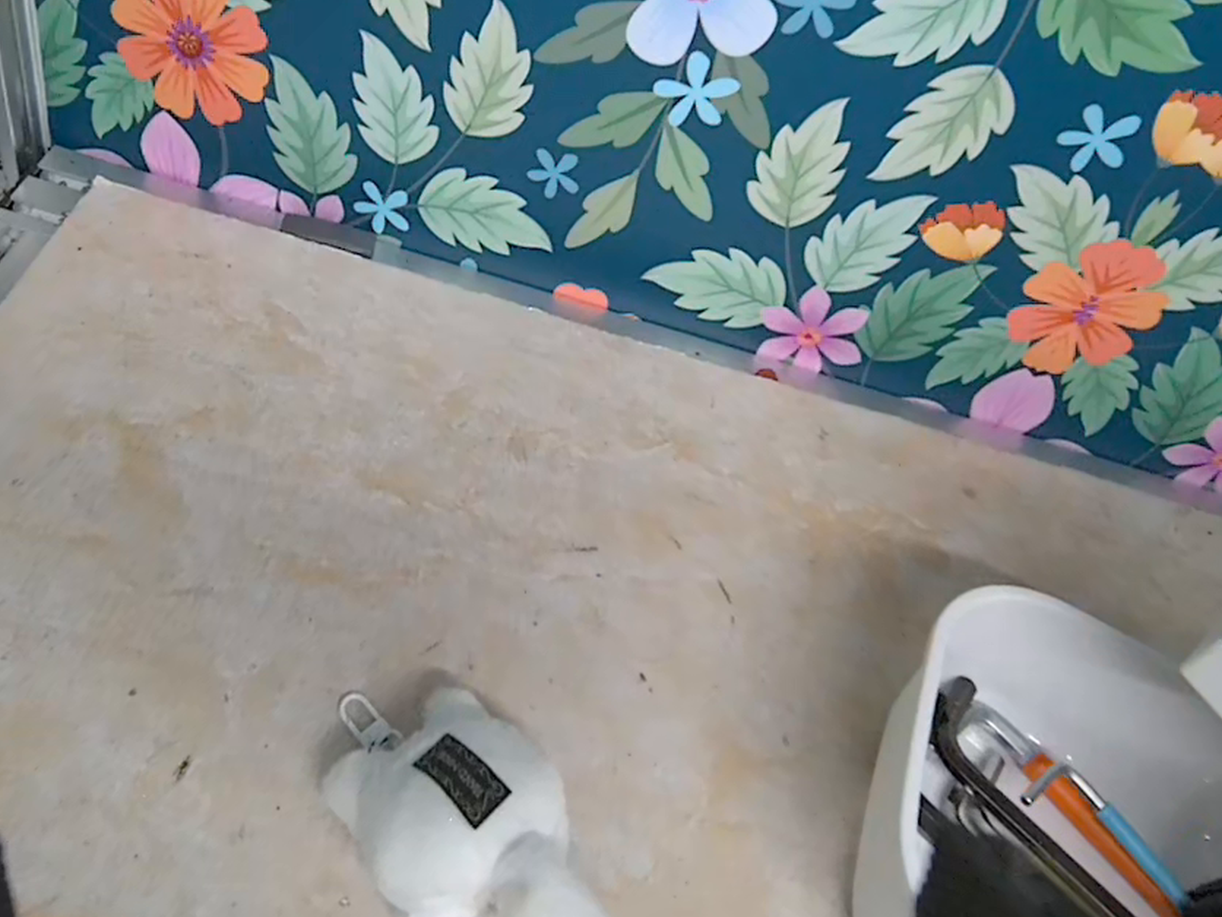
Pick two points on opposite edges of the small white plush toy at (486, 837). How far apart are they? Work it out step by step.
Actual span ≈ 6.4 cm
Edge pixels: (387, 899), (563, 791)
Span in pixels = √((563 - 387)² + (899 - 791)²) = 206 px
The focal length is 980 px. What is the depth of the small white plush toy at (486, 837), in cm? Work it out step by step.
Depth = focal length × actual span / span in pixels = 980 × 6.4 / 206 = 30.4 cm
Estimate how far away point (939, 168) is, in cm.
48.4
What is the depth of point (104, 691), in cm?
36.3
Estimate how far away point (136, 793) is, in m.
0.34
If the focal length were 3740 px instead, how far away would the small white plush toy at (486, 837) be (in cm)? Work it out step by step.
Depth = focal length × actual span / span in pixels = 3740 × 6.4 / 206 = 116.2 cm
